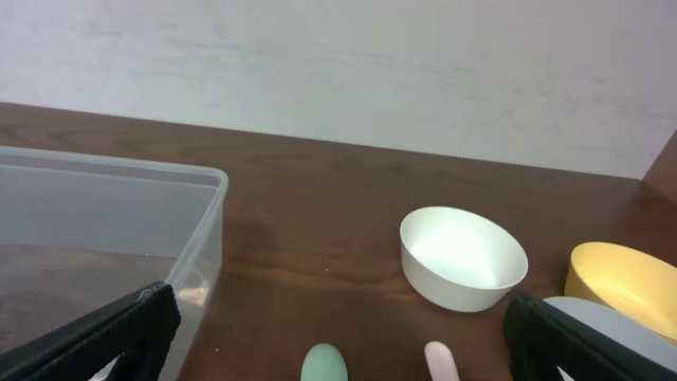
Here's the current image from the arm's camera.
[request] Would a 400 millimetres advance of the TCP along its approach vector fall short of the container seen at x=463, y=257? Write 1 for yes and 0 for no.
[reply] 0
[request] Operator check: the container seen at x=463, y=257 left or right of TCP?
[reply] Right
